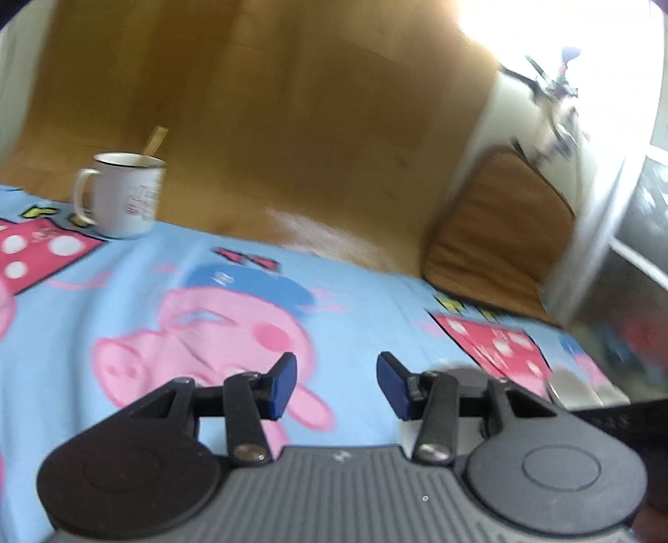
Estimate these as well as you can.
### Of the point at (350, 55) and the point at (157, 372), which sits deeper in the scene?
The point at (350, 55) is the more distant one.

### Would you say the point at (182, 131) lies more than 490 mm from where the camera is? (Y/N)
N

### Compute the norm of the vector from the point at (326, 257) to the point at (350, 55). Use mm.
It comes to 306 mm.

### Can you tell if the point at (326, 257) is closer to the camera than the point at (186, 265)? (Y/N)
N

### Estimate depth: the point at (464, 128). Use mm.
That's 433 mm.

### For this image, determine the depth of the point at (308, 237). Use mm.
Somewhere near 458 mm.

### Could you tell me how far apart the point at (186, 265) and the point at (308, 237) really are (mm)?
They're about 210 mm apart.

